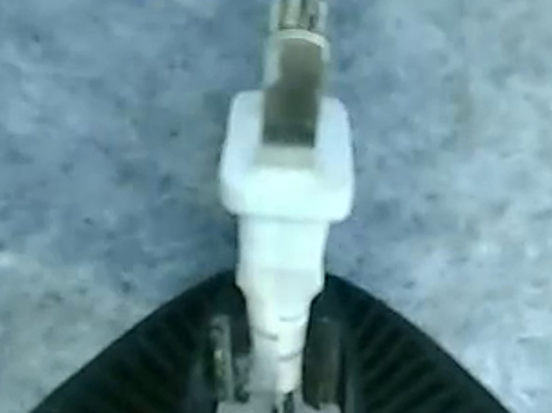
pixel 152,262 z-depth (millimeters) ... 107
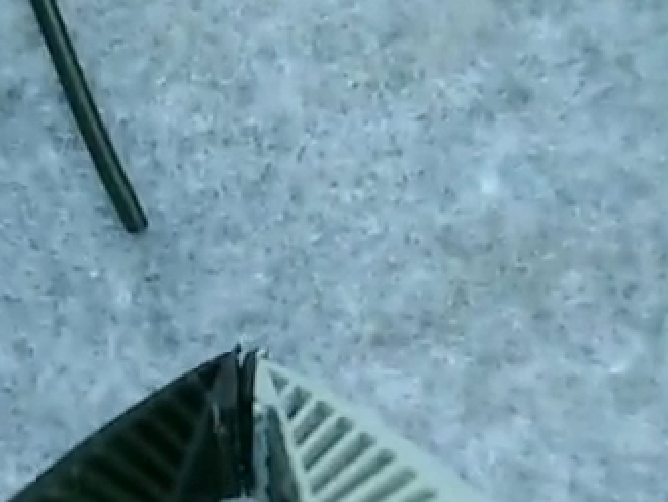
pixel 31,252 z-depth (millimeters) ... 140
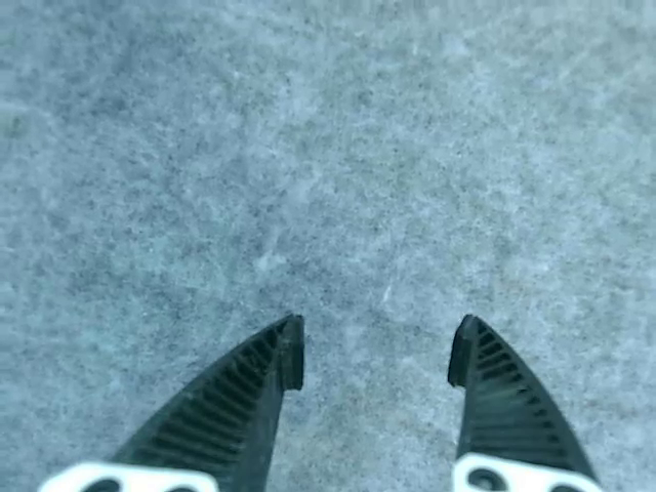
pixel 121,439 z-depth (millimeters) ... 134
